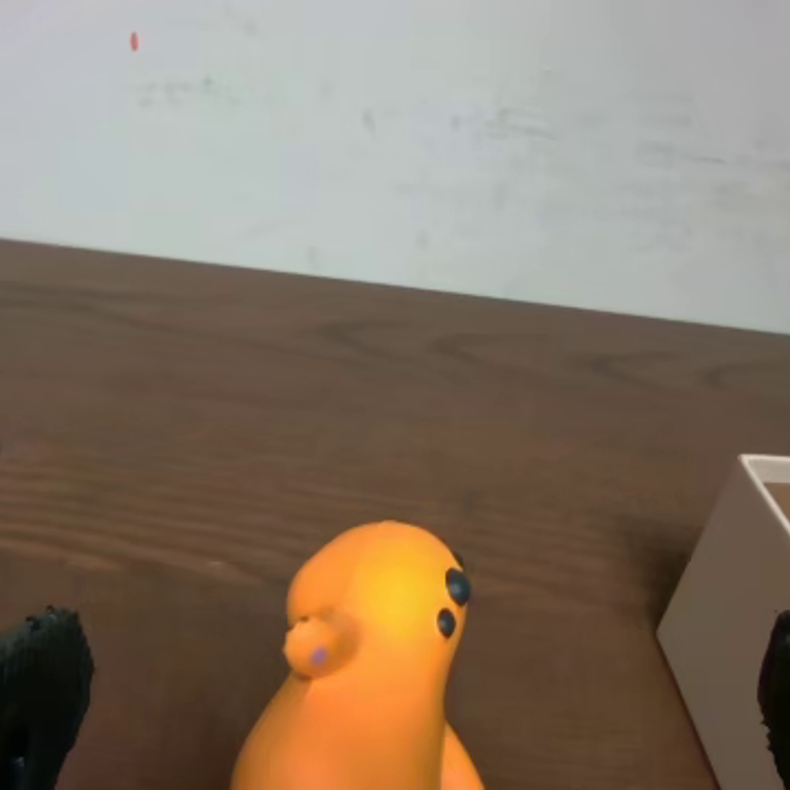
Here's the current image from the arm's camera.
With respect to the fingers, the yellow toy @ (354, 734) is located on the left.
The gripper's remaining advance to be level with the yellow toy @ (354, 734) is 61 mm.
